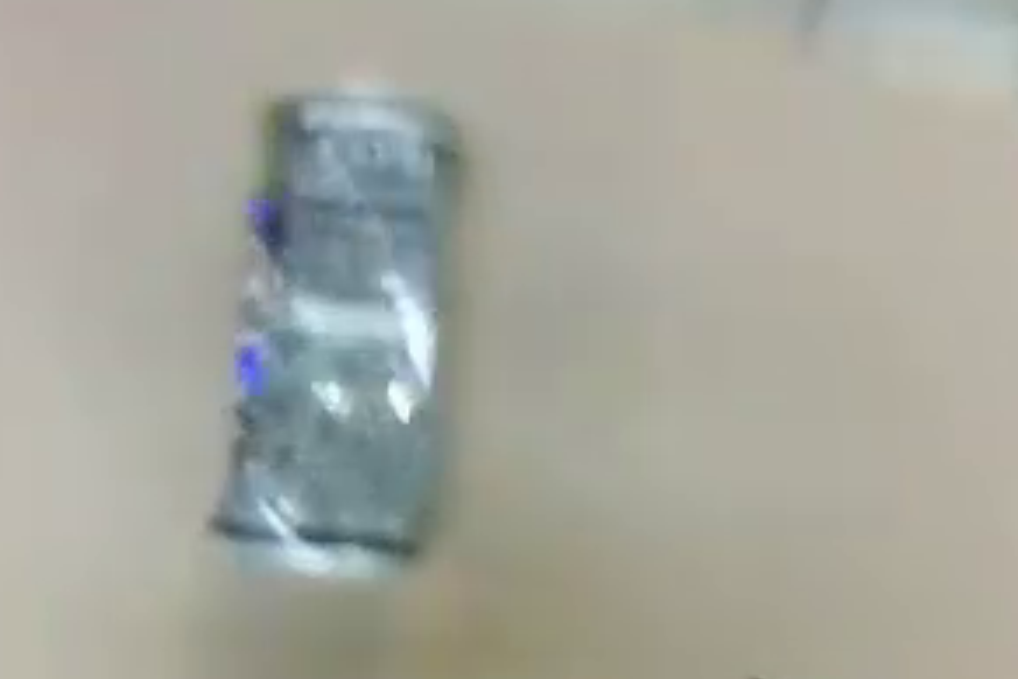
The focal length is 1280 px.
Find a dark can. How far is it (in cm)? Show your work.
Location: (341, 327)
Opposite edges: (321, 570), (379, 91)
Size in the image = √((379 - 321)² + (570 - 91)²) = 482 px
Actual size ≈ 10.9 cm
Depth = focal length · actual size / size in the image = 1280 · 10.9 / 482 = 28.9 cm
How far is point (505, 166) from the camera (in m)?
0.328
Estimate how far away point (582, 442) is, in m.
0.327
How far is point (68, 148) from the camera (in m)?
0.332
